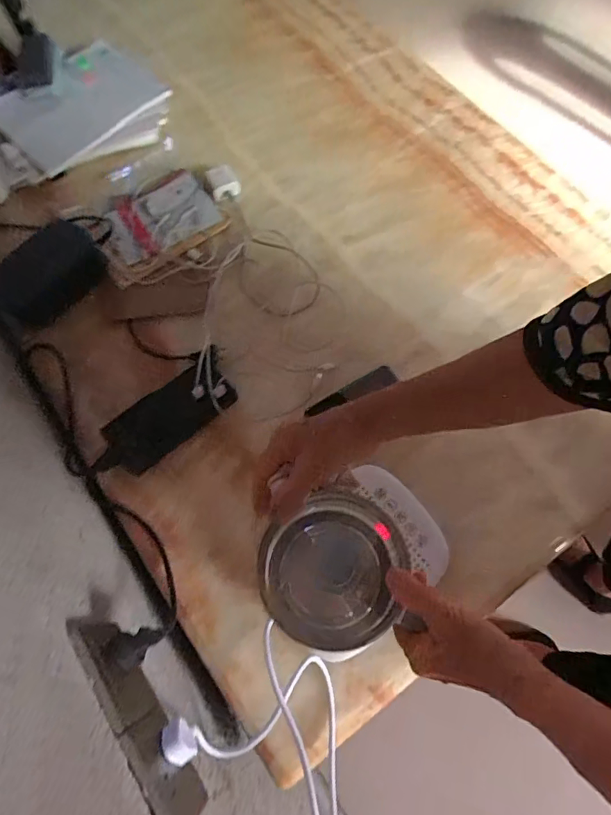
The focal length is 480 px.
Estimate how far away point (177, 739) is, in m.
0.393
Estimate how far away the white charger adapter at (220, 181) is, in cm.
77.9
